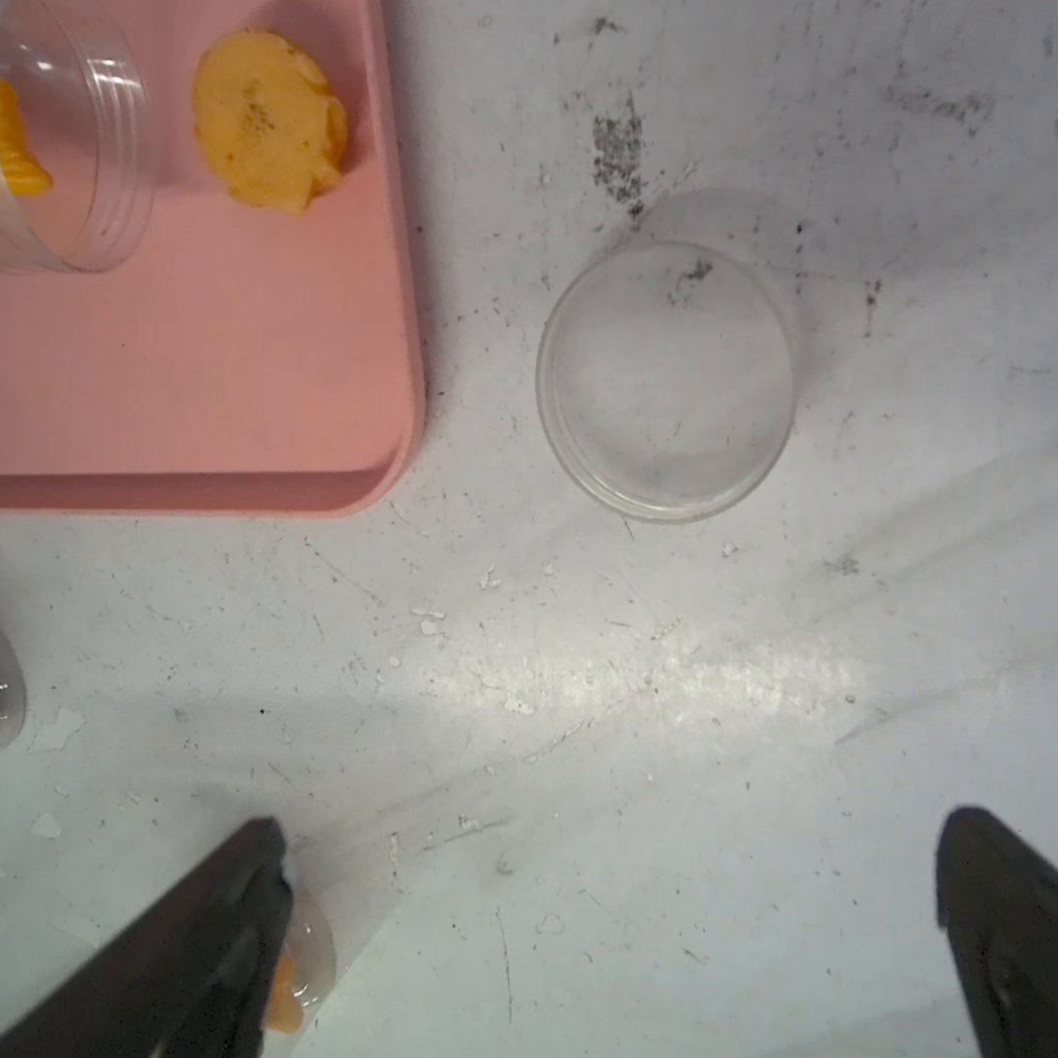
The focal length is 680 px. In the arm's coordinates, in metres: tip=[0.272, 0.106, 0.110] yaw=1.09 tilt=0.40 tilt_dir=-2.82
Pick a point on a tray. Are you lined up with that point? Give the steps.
Tray: pixel (70, 376)
Where the gripper would land: (718, 593)
Error right in the picture ≈ -0.220 m
Error up in the picture ≈ 0.051 m
Picture right, in the arm's axes = (cos(yaw), sin(yaw)) = (cos(1.09), sin(1.09)) = (0.462, 0.887)
Picture up, in the arm's axes = (-sin(yaw), cos(yaw)) = (-0.887, 0.462)
Move = error right * picture right + error up * picture up = -0.220 * (0.462, 0.887) + 0.051 * (-0.887, 0.462) = (-0.147, -0.172) m
Goal = tip + move = (0.272, 0.106) + (-0.147, -0.172) = (0.125, -0.066) m
Length of the move = sqrt((-0.147)^2 + (-0.172)^2) = 0.226 m
Lined up (within 0.02 m)? 0.226 >= 0.02, so no
